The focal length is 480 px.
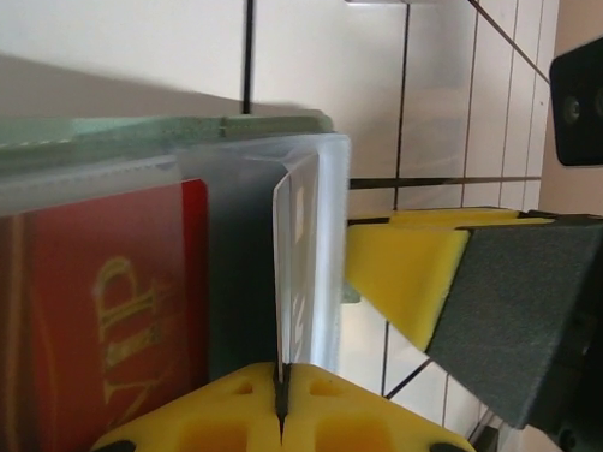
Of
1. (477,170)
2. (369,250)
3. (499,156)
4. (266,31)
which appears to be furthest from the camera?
(499,156)

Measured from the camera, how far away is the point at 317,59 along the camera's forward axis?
14.6cm

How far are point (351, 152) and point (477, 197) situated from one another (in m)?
0.178

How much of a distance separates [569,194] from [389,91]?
18.03 inches

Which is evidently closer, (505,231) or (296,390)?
(296,390)

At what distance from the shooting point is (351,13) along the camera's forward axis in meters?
0.159

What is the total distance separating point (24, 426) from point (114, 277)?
0.024 m

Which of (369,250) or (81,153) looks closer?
(81,153)

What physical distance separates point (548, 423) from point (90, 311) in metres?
0.128

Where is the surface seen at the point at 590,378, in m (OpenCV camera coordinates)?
(0.080, 0.042, 0.137)

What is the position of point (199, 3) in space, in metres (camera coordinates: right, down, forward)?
(-0.023, -0.050, 0.104)

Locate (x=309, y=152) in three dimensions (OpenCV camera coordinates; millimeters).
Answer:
(2, -19, 123)

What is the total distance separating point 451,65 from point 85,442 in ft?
0.781

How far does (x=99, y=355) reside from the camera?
74 mm

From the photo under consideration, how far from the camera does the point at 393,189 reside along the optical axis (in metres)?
0.204

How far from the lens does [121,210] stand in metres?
0.078

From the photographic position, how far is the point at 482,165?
0.321 meters

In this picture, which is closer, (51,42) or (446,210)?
(51,42)

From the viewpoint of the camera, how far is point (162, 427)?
0.222 ft

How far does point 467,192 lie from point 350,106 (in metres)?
0.159

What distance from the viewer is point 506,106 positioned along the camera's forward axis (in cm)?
35.9

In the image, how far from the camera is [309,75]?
14.3cm

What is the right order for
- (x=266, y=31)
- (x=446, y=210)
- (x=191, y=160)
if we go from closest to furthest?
1. (x=191, y=160)
2. (x=266, y=31)
3. (x=446, y=210)
